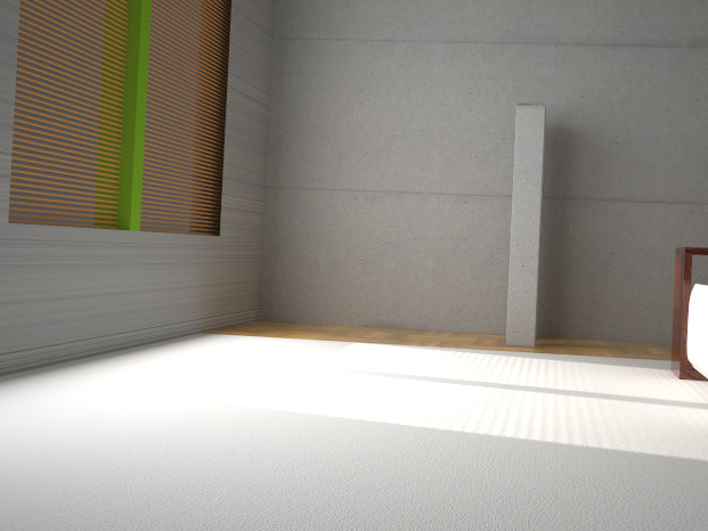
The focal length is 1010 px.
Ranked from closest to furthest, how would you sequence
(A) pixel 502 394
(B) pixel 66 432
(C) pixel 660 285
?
(B) pixel 66 432
(A) pixel 502 394
(C) pixel 660 285

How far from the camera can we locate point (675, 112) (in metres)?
7.63

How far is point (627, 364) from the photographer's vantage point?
237 inches

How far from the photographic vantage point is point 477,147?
26.0 ft

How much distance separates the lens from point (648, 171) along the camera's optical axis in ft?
25.2

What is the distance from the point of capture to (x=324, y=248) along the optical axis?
26.9ft

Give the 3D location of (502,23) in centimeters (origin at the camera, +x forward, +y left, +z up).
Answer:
(789, -118, 192)

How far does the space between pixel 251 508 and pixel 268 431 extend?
3.28 feet

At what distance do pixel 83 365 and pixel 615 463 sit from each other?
112 inches

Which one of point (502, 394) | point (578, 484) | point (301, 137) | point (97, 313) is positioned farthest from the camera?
point (301, 137)

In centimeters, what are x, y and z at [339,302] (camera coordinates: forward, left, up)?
(817, 11, -30)

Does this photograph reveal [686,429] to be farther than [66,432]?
Yes

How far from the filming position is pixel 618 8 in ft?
25.3

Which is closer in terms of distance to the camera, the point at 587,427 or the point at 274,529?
the point at 274,529

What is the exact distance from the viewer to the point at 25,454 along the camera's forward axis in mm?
2951

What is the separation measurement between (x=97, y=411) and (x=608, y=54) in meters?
5.42

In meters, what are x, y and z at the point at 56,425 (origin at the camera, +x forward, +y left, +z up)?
(3.40, 0.97, -0.52)

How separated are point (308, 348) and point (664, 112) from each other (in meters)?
3.48

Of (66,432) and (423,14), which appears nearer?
(66,432)

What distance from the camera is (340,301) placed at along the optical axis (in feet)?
26.8

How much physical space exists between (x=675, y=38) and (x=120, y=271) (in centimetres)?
463

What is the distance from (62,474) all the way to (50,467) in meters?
0.09

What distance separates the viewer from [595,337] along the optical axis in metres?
7.77
